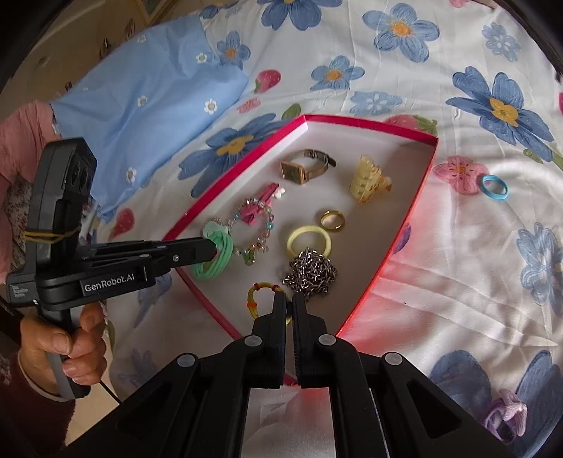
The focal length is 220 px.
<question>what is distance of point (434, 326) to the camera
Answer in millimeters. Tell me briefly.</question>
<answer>Maybe 115mm.</answer>
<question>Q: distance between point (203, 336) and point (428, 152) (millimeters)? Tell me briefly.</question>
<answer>Estimated: 311mm.</answer>
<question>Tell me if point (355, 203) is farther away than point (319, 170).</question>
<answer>No.</answer>
